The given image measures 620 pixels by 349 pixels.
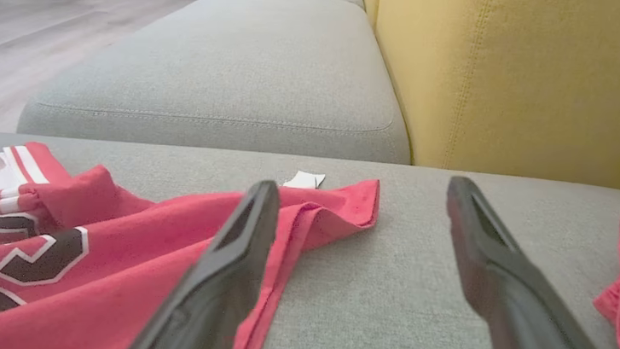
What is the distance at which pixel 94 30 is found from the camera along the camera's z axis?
2.256 m

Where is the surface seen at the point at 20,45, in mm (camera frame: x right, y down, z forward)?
(-1270, -569, 1945)

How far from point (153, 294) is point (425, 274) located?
6.31 inches

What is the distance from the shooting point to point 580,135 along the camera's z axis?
0.486m

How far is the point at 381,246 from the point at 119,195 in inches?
6.79

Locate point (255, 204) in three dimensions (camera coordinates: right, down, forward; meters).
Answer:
(-0.013, 0.007, 0.101)

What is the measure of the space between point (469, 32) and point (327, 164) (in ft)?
0.788

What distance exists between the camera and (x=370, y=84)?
0.714m

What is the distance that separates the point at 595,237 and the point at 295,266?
248 mm

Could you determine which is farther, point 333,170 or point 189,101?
point 189,101

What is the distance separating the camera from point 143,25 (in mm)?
2446

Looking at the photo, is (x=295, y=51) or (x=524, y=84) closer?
(x=524, y=84)

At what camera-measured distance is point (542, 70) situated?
45.3 centimetres

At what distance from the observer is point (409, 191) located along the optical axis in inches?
14.48

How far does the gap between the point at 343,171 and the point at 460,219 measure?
0.999ft

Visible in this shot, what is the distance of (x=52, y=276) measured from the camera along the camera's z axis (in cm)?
24.1

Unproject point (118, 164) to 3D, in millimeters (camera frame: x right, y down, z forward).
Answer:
(-165, -9, 383)

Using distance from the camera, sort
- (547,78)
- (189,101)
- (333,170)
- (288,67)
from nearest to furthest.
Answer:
(333,170), (547,78), (189,101), (288,67)

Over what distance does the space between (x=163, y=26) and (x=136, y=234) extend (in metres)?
0.741

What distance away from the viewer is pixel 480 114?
0.499m

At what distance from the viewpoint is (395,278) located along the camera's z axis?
26.3 cm

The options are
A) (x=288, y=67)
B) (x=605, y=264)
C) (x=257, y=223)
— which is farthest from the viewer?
(x=288, y=67)

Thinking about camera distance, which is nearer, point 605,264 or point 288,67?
point 605,264
